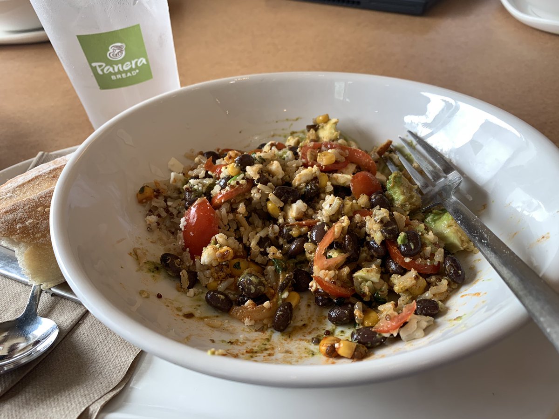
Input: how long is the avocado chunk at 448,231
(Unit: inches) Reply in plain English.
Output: around 1.0 in
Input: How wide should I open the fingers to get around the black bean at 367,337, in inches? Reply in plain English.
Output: Around 0.3 in across.
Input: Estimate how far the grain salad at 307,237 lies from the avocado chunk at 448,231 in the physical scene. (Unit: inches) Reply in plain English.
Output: It's about 2.4 in.
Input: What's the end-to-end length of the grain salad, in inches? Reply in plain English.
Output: About 6.0 in.
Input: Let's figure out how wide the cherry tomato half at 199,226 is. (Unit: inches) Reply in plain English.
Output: Roughly 0.6 in.
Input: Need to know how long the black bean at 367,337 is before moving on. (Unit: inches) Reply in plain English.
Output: About 0.5 in.
